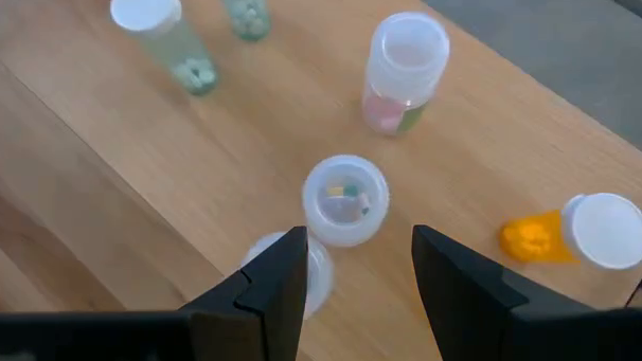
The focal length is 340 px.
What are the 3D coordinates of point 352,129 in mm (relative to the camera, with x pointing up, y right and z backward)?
(28, 17, -190)

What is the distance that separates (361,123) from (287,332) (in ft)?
0.442

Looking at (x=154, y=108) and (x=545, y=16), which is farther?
(x=545, y=16)

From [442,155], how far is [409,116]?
0.113 feet

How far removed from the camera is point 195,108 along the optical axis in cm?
19.9

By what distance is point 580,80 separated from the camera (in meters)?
1.219

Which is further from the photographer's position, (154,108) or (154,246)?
(154,246)

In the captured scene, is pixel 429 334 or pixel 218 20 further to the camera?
pixel 218 20

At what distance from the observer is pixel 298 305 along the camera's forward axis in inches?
3.45

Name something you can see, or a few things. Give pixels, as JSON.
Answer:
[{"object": "clear bottle", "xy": [345, 199]}]

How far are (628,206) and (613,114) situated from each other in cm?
144.9

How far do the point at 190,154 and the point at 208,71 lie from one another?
0.047m

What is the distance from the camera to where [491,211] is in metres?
0.175

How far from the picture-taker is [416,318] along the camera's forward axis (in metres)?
0.167

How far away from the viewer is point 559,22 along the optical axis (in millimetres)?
1273

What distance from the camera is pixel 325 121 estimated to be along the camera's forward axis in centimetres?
19.2

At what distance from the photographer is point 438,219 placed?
0.175 m

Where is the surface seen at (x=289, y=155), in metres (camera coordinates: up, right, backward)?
(0.014, -0.017, -0.188)
